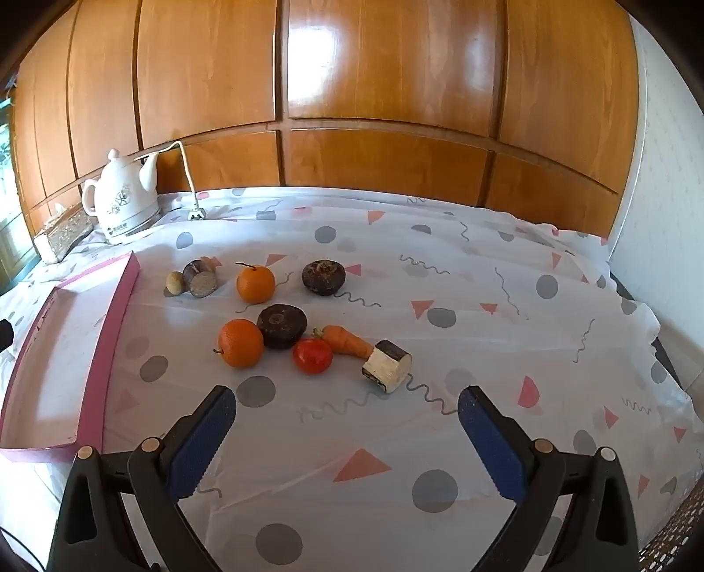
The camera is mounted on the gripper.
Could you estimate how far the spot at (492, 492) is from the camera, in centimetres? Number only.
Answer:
12.9
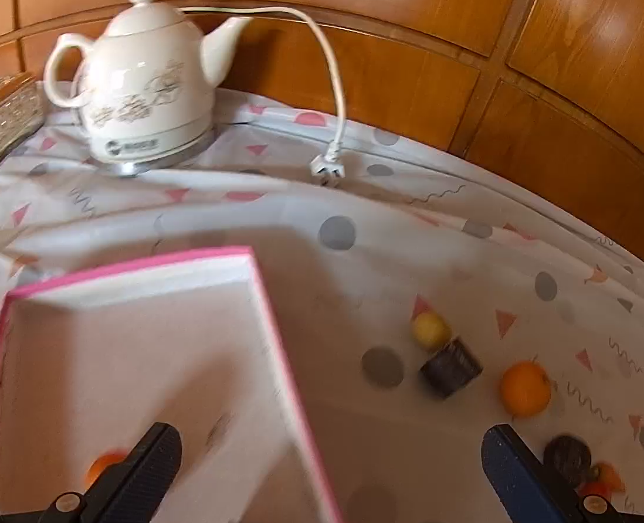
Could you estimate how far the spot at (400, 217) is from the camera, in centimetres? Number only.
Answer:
30.2
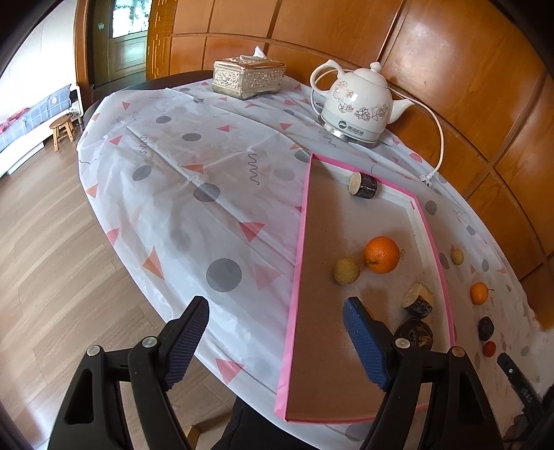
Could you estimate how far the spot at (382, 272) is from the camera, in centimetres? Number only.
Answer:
19.7
